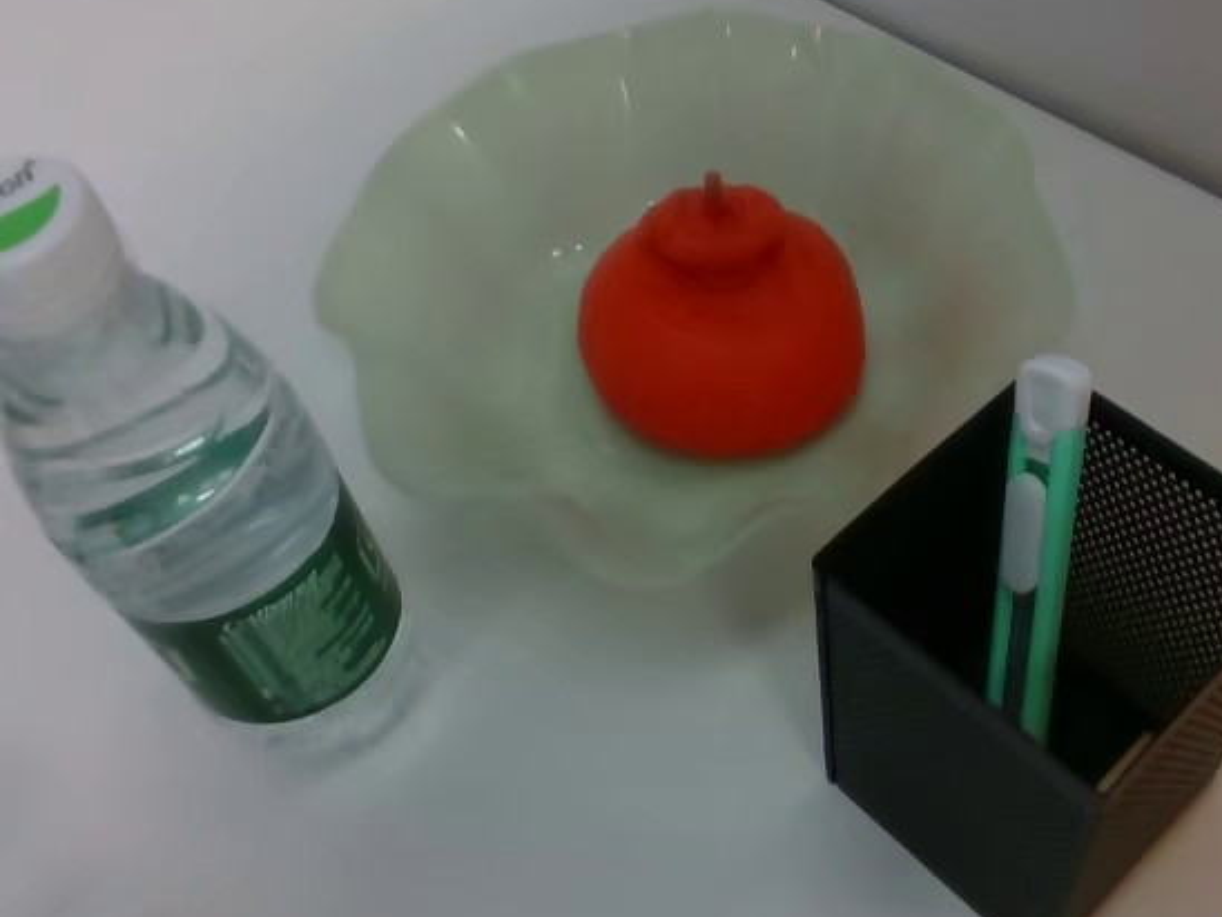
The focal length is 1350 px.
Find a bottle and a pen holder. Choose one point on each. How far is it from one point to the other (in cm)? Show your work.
Bottle: pixel (192, 525), depth: about 28.5 cm
Pen holder: pixel (1073, 857), depth: about 26.6 cm
Gap in the image plane: about 19.1 cm
Depth gap = 28.5 - 26.6 = 1.9 cm
Total distance = sqrt(gap in the image plane^2 + depth gap^2) = sqrt(19.1^2 + 1.9^2) = 19.2 cm
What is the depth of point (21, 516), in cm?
43.1
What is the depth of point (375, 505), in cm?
42.2
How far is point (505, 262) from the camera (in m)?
0.450
